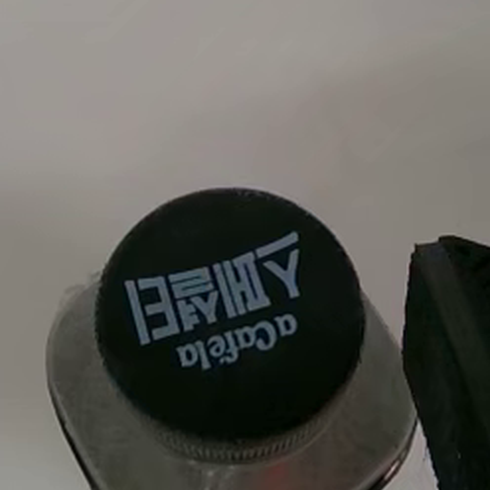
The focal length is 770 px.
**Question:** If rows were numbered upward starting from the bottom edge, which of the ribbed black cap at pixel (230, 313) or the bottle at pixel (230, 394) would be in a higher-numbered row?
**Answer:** the ribbed black cap

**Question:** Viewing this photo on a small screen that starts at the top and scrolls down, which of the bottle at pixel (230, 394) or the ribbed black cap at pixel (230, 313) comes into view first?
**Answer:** the ribbed black cap

